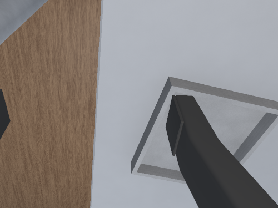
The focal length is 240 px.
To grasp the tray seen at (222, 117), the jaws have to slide right.
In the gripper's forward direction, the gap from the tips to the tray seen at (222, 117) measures 12 cm.
